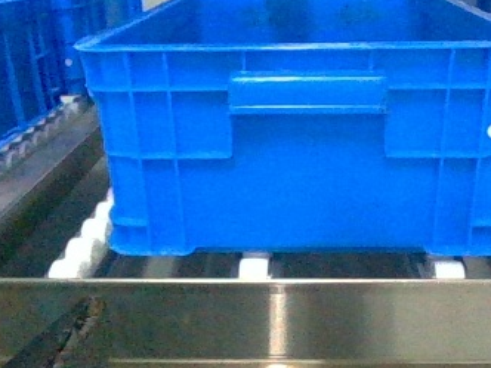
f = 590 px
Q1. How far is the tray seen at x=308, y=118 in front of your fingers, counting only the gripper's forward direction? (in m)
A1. about 0.298 m

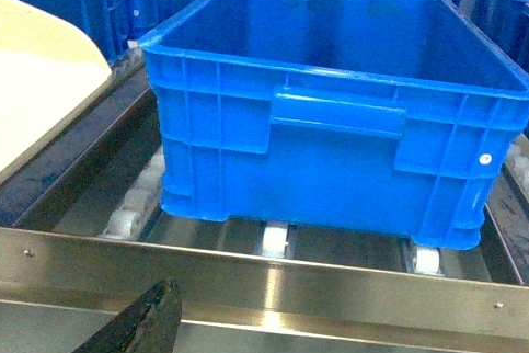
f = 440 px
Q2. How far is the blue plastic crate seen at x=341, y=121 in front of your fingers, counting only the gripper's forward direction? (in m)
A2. about 0.240 m

